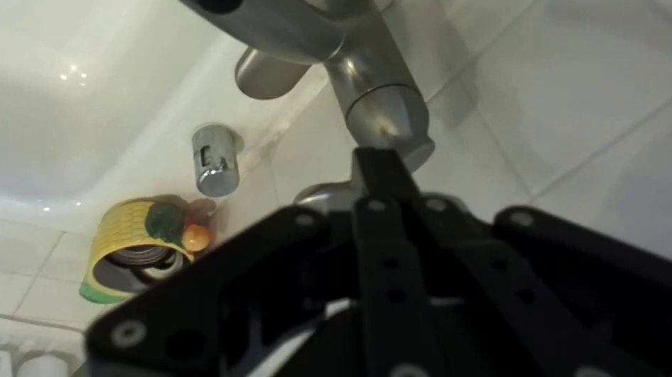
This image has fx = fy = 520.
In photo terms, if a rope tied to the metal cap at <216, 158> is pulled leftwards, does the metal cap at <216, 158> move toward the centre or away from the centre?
away from the centre

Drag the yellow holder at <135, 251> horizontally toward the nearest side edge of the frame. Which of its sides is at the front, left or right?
left

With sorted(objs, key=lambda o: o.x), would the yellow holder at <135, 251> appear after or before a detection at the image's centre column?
before

